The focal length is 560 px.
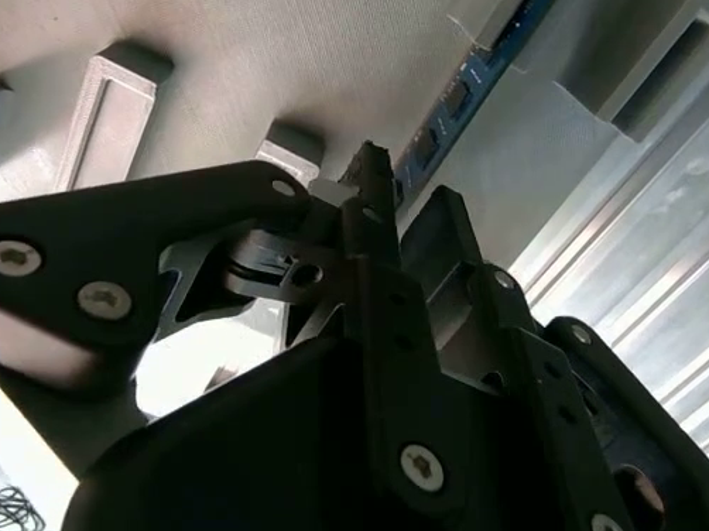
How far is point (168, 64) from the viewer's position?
14.9 cm

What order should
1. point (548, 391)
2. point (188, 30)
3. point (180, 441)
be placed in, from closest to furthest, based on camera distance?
point (180, 441)
point (548, 391)
point (188, 30)

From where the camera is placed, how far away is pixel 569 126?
15.8cm

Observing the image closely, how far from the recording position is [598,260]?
0.626 ft

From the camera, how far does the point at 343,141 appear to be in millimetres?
161

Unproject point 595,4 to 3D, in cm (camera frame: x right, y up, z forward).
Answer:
(6.2, 6.7, 13.9)

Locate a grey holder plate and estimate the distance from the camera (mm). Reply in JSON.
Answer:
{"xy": [277, 10], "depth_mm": 141}

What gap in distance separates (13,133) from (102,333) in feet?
0.409

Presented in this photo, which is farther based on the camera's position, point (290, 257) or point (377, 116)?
point (377, 116)

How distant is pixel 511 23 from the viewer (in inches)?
4.79

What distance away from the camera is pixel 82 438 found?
0.224 ft

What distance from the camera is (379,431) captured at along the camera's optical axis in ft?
0.227

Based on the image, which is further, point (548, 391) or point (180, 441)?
point (548, 391)

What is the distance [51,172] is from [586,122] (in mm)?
160

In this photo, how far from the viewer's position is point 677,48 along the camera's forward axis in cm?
12.6

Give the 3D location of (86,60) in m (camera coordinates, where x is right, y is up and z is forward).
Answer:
(-0.073, 0.056, 0.149)

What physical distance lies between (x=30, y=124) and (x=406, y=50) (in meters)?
0.110

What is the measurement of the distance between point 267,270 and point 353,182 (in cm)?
3.7
